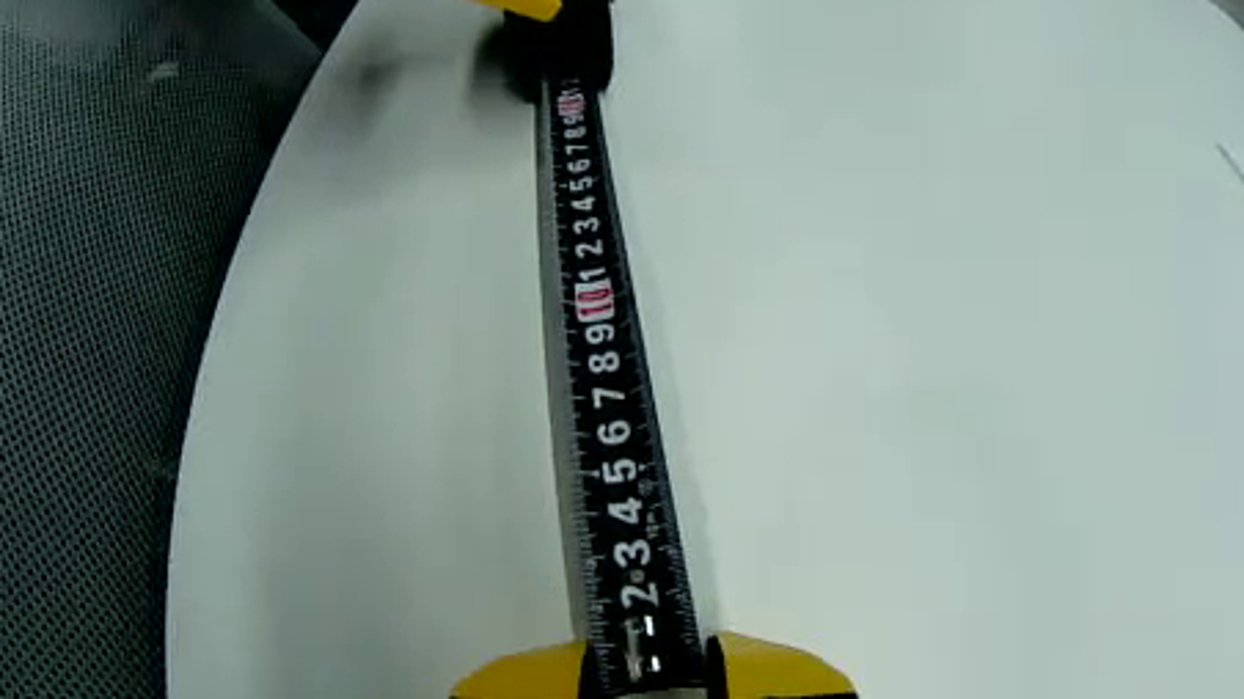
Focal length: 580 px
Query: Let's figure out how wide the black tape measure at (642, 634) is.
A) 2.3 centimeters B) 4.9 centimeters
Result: A
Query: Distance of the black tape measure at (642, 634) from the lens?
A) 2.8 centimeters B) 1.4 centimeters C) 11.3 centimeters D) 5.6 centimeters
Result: C
